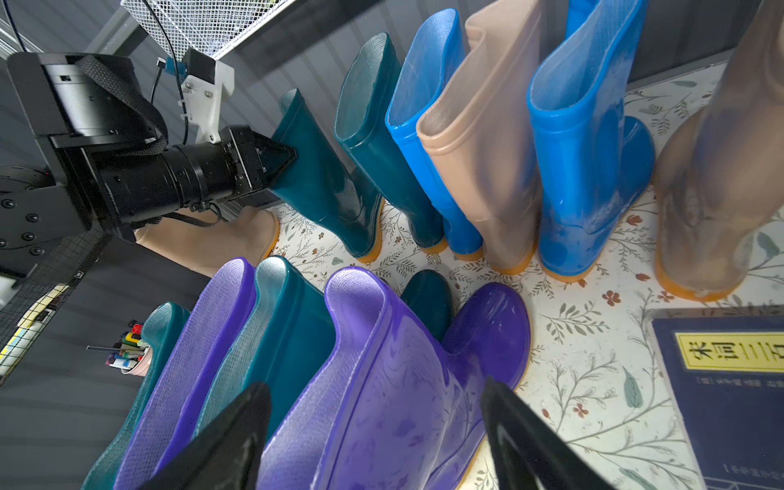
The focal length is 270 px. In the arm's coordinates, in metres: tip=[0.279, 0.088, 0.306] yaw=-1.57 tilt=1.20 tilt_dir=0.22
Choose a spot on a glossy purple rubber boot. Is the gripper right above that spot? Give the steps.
Glossy purple rubber boot: at (382, 424)
Going straight down, the gripper lands at: (510, 454)
Error right in the picture ≈ -0.032 m
Error up in the picture ≈ 0.001 m
Picture right, in the arm's axes = (cos(yaw), sin(yaw)) = (cos(-1.57), sin(-1.57)) = (0.001, -1.000)
Picture up, in the arm's axes = (-sin(yaw), cos(yaw)) = (1.000, 0.001)
Move = error right × picture right + error up × picture up = -0.032 × (0.001, -1.000) + 0.001 × (1.000, 0.001) = (0.001, 0.032) m
New position = tip + move = (0.279, 0.088) + (0.001, 0.032) = (0.280, 0.120) m
Length of the move = √(0.001² + 0.032²) = 0.032 m
Lined up (within 0.02 m)? 0.032 ≥ 0.02, so no
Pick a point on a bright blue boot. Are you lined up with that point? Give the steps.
Bright blue boot: at (594, 148)
Going straight down, the gripper lands at: (510, 454)
Error right in the picture ≈ 0.125 m
Error up in the picture ≈ 0.142 m
Picture right, in the arm's axes = (cos(yaw), sin(yaw)) = (cos(-1.57), sin(-1.57)) = (0.001, -1.000)
Picture up, in the arm's axes = (-sin(yaw), cos(yaw)) = (1.000, 0.001)
Move = error right × picture right + error up × picture up = 0.125 × (0.001, -1.000) + 0.142 × (1.000, 0.001) = (0.142, -0.125) m
New position = tip + move = (0.279, 0.088) + (0.142, -0.125) = (0.421, -0.037) m
Length of the move = √(0.142² + (-0.125)²) = 0.189 m
Lined up (within 0.02 m)? 0.189 ≥ 0.02, so no
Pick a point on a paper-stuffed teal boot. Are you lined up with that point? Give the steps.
Paper-stuffed teal boot: at (336, 198)
Going straight down, the gripper lands at: (510, 454)
Error right in the picture ≈ -0.157 m
Error up in the picture ≈ 0.301 m
Picture right, in the arm's axes = (cos(yaw), sin(yaw)) = (cos(-1.57), sin(-1.57)) = (0.001, -1.000)
Picture up, in the arm's axes = (-sin(yaw), cos(yaw)) = (1.000, 0.001)
Move = error right × picture right + error up × picture up = -0.157 × (0.001, -1.000) + 0.301 × (1.000, 0.001) = (0.301, 0.157) m
New position = tip + move = (0.279, 0.088) + (0.301, 0.157) = (0.580, 0.245) m
Length of the move = √(0.301² + 0.157²) = 0.339 m
Lined up (within 0.02 m)? 0.339 ≥ 0.02, so no
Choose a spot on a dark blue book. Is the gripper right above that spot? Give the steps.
Dark blue book: at (703, 370)
Going straight down, the gripper lands at: (510, 454)
Error right in the picture ≈ 0.185 m
Error up in the picture ≈ 0.056 m
Picture right, in the arm's axes = (cos(yaw), sin(yaw)) = (cos(-1.57), sin(-1.57)) = (0.001, -1.000)
Picture up, in the arm's axes = (-sin(yaw), cos(yaw)) = (1.000, 0.001)
Move = error right × picture right + error up × picture up = 0.185 × (0.001, -1.000) + 0.056 × (1.000, 0.001) = (0.056, -0.185) m
New position = tip + move = (0.279, 0.088) + (0.056, -0.185) = (0.335, -0.097) m
Length of the move = √(0.056² + (-0.185)²) = 0.193 m
Lined up (within 0.02 m)? 0.193 ≥ 0.02, so no
